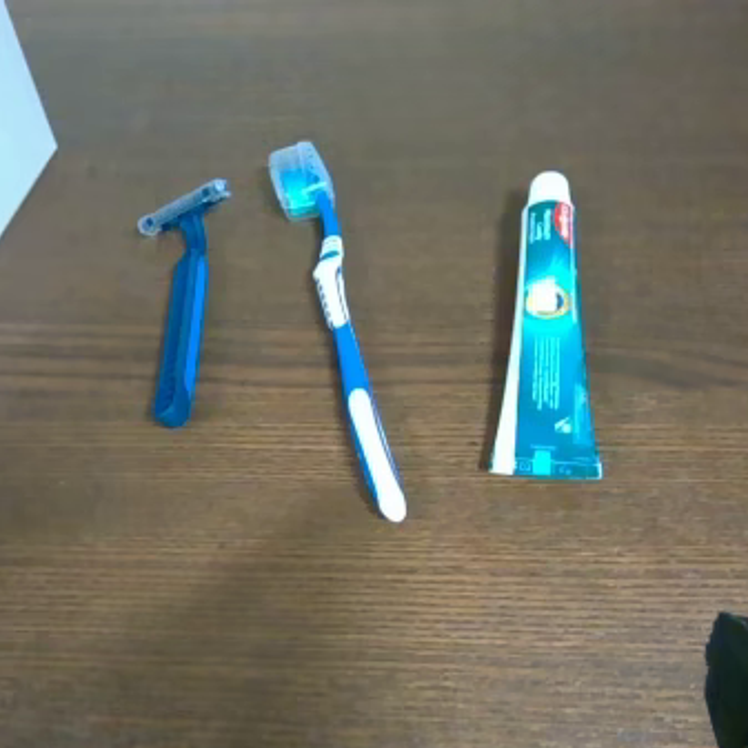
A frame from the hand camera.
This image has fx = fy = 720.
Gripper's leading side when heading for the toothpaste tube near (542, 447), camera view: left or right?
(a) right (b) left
a
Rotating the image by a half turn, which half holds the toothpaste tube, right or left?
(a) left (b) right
a
